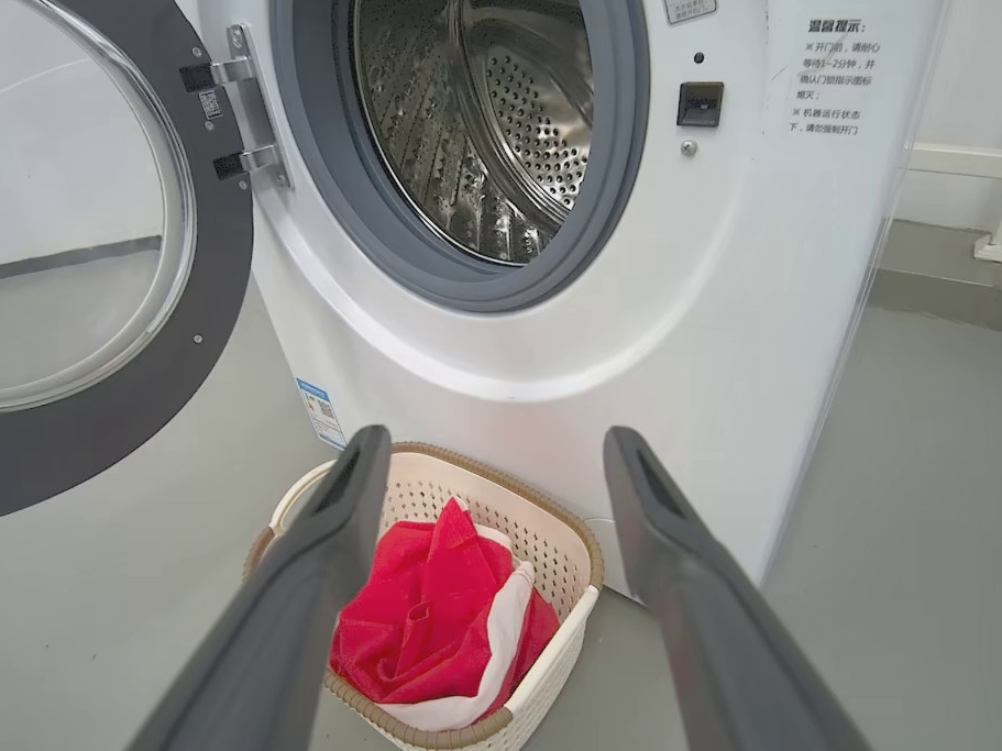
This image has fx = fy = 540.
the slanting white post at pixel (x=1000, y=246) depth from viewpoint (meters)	0.88
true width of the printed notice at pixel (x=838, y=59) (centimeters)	3
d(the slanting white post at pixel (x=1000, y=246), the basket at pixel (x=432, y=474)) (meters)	1.03
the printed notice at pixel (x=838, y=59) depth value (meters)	0.24
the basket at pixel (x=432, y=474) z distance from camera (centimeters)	59
